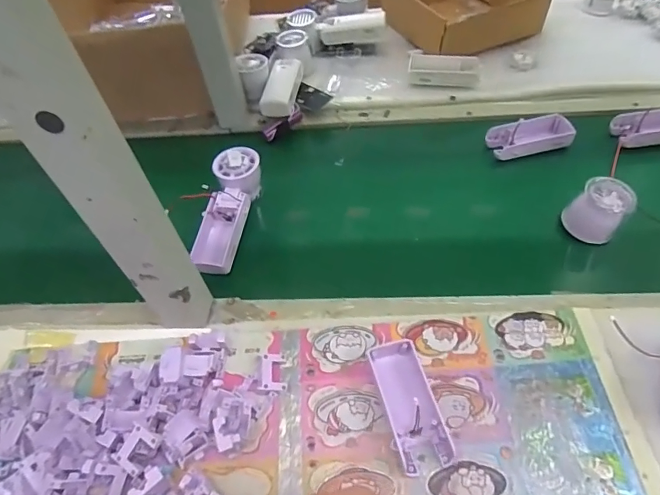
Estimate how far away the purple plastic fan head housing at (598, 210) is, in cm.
52.3
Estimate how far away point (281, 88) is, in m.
0.680
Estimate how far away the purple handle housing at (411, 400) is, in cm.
40.5
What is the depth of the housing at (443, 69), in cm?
70.7
